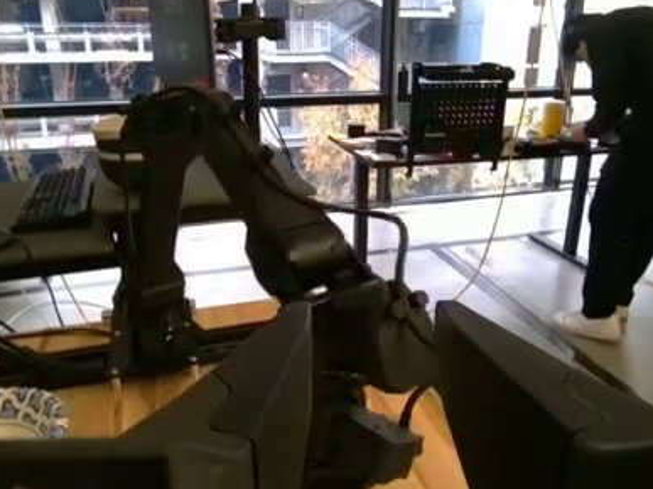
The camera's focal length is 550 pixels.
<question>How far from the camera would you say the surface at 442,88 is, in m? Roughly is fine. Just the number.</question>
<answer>2.36</answer>
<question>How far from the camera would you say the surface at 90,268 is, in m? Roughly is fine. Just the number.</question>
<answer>1.07</answer>
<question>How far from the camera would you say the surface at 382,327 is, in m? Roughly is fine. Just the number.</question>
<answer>0.43</answer>
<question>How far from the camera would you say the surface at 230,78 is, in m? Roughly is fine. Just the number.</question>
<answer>3.35</answer>
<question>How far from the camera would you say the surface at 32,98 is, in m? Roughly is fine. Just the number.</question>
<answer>3.22</answer>
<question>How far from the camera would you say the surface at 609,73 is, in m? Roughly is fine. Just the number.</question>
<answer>2.17</answer>
